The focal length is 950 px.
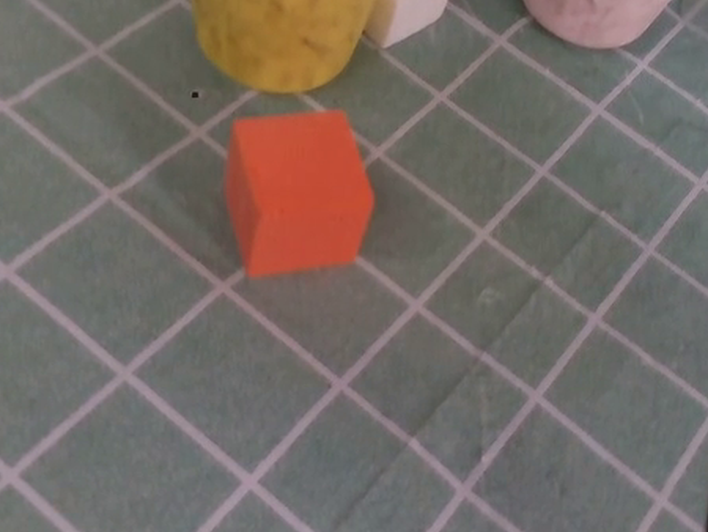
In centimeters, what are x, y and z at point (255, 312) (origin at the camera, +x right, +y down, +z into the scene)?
(-3.1, 1.5, 30.1)

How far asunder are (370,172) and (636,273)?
0.103m

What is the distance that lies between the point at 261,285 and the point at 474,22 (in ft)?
0.520

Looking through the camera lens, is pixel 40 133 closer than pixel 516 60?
Yes

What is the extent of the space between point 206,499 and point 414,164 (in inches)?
5.62

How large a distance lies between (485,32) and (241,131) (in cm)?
14.5

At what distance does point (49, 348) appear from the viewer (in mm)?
281

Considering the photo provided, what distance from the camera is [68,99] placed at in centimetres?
33.0

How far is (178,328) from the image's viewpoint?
0.960 feet

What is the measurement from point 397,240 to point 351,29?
75 millimetres

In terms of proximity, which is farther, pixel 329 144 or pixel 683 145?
pixel 683 145

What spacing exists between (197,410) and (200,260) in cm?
5.1

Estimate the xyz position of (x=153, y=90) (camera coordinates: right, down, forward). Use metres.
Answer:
(-0.071, -0.062, 0.339)

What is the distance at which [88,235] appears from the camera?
0.304 metres

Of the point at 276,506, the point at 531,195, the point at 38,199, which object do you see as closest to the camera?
the point at 276,506

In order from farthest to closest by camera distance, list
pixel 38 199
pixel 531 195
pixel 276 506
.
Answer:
pixel 531 195 → pixel 38 199 → pixel 276 506

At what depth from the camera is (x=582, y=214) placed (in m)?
0.349

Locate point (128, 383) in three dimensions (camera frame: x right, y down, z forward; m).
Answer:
(-0.065, 0.034, 0.280)

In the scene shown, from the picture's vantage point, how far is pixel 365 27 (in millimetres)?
370

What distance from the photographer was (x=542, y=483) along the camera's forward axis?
0.290 m

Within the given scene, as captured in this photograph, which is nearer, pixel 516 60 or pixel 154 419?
pixel 154 419

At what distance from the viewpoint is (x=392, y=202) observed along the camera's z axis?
334 millimetres

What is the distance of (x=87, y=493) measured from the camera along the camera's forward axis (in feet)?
0.860
